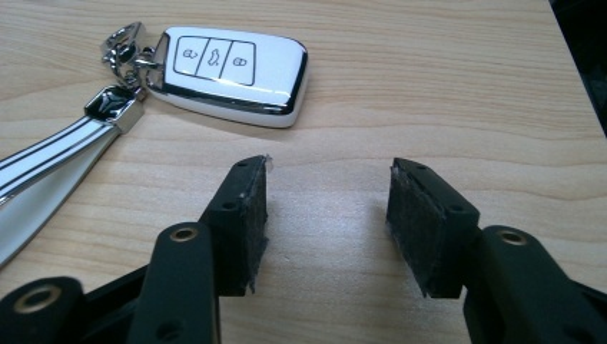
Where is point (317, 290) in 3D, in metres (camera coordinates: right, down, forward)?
(0.004, 0.037, 0.098)

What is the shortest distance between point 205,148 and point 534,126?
13.8 centimetres

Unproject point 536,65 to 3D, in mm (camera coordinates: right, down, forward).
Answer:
(114, -52, 151)

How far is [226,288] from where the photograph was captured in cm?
7.3

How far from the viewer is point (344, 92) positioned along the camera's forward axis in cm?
14.0

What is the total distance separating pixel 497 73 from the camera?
148 millimetres

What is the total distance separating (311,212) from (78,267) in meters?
0.078

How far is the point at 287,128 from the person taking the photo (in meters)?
0.129

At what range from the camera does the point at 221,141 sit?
125 millimetres

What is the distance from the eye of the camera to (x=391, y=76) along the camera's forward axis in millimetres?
145

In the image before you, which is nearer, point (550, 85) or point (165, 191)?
point (165, 191)

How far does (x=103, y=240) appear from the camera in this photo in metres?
0.104

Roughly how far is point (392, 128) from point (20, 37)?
0.614 feet

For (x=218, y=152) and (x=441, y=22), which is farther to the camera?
(x=441, y=22)

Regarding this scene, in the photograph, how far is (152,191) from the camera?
0.373ft

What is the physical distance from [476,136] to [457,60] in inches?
1.81

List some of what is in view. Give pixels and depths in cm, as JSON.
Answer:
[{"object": "car key", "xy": [234, 66], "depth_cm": 12.3}]

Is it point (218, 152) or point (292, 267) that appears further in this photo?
point (218, 152)
